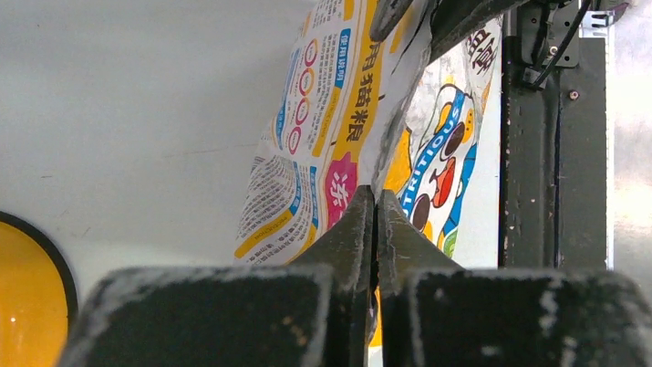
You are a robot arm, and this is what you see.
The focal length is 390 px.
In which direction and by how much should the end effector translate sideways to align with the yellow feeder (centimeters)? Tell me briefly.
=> 31.5 centimetres left, more or less.
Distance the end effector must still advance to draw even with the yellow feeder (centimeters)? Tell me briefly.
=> 4.5 centimetres in the pointing direction.
